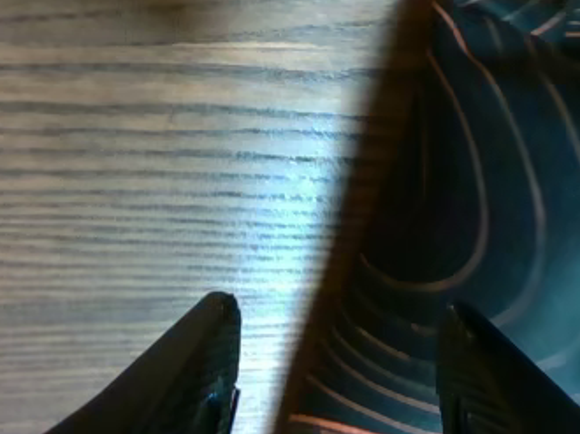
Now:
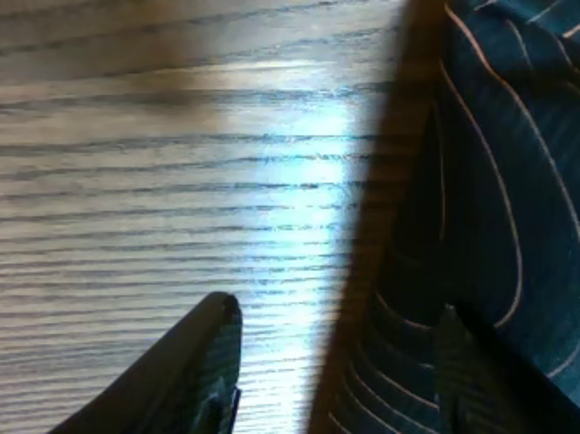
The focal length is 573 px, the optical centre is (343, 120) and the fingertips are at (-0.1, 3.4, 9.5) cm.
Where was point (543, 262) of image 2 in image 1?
[504, 212]
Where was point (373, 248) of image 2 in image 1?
[356, 221]
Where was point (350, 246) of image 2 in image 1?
[335, 218]
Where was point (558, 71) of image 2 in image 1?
[525, 64]
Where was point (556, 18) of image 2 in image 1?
[526, 19]
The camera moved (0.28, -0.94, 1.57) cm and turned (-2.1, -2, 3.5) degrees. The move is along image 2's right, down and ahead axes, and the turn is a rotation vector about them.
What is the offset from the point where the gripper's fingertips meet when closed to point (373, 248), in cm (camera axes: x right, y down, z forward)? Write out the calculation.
Same point in image 1: (356, 221)
Lens distortion: small
Corrected for the turn = (356, 221) rotated by (2.1, 2, -3.5) degrees = (381, 198)
Parallax in y = 198 - 248 = -50 px
Pixels from centre = 198 - 120 = 78 px
Depth = (focal length × move down - pixels from centre × move ahead) / parallax = (573 × (-0.94) - 78 × 1.57) / (-50) = (-538.62 - 122.46) / (-50) = -661.08 / (-50) = 13.2 cm
Right of the camera = (x - centre x) × depth / focal length = (373 - 343) × 13.2 / 573 = 0.7 cm
Down from the camera = (y - centre y) × depth / focal length = (248 - 120) × 13.2 / 573 = 2.9 cm
Offset = (right, down, depth) - fingertips = (0.7, 2.9, 13.2) - (-0.1, 3.4, 9.5) = (0.8, -0.5, 3.7) cm
Between the fingers? no
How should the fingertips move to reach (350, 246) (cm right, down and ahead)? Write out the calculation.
Same point in image 1: (335, 218)
Lens distortion: small
Corrected for the turn = (335, 218) rotated by (2.1, 2, -3.5) degrees = (360, 196)
Parallax in y = 196 - 246 = -50 px
Pixels from centre = 196 - 120 = 76 px
Depth = (focal length × move down - pixels from centre × move ahead) / parallax = (573 × (-0.94) - 76 × 1.57) / (-50) = (-538.62 - 119.32) / (-50) = -657.94 / (-50) = 13.2 cm
Right of the camera = (x - centre x) × depth / focal length = (350 - 343) × 13.2 / 573 = 0.2 cm
Down from the camera = (y - centre y) × depth / focal length = (246 - 120) × 13.2 / 573 = 2.9 cm
Offset = (right, down, depth) - fingertips = (0.2, 2.9, 13.2) - (-0.1, 3.4, 9.5) = (0.3, -0.5, 3.7) cm
Between the fingers? no
